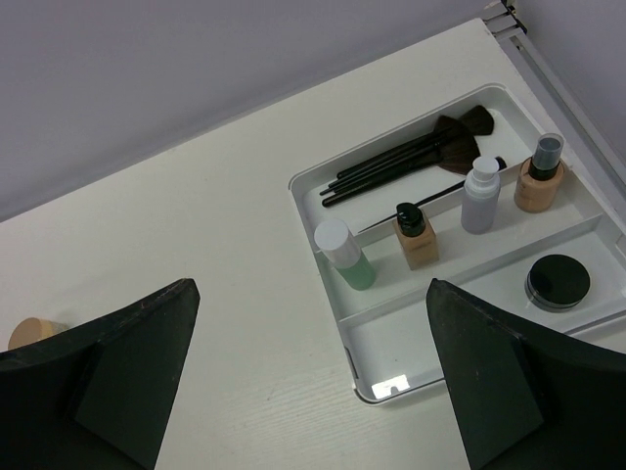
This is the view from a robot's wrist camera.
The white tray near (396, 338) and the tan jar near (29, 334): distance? 46.0cm.
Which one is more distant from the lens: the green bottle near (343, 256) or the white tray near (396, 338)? The white tray.
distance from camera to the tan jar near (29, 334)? 49.0cm.
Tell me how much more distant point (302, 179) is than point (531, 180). 11.7cm.
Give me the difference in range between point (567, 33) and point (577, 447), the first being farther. 38.2cm.
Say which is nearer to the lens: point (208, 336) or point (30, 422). Point (30, 422).
